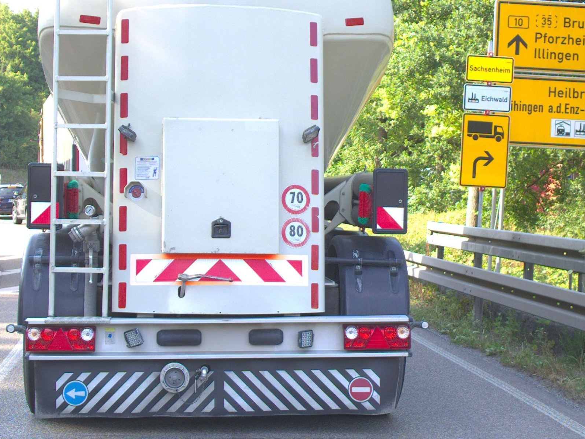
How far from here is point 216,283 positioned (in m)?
7.78

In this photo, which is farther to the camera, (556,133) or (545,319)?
(556,133)

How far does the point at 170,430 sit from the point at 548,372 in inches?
151

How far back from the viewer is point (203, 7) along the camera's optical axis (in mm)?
7984

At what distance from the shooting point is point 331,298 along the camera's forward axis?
779cm

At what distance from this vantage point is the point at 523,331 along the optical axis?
492 inches

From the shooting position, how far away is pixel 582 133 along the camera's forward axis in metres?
17.7

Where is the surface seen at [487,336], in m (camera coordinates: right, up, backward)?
(2.00, -1.19, -12.90)

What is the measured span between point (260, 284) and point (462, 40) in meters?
17.0

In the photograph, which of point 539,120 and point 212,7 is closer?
point 212,7

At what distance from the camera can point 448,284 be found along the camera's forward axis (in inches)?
590

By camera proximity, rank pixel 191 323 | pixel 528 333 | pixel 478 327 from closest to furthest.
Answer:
pixel 191 323 < pixel 528 333 < pixel 478 327

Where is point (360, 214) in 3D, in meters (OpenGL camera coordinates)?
(0.49, 0.04, -9.11)

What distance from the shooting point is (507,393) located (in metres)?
9.86

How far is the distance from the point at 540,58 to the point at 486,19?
6650mm

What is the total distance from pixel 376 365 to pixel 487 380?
2.96m

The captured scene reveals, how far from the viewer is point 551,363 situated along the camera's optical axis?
432 inches

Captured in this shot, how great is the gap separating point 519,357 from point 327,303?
4.09m

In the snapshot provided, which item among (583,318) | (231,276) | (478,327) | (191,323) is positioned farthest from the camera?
(478,327)

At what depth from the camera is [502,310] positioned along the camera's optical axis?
13804 millimetres

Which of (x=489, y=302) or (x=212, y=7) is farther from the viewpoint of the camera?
(x=489, y=302)

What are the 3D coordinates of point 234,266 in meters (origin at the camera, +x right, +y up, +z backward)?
(-0.36, -0.29, -7.79)

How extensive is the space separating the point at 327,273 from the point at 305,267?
6.2 inches
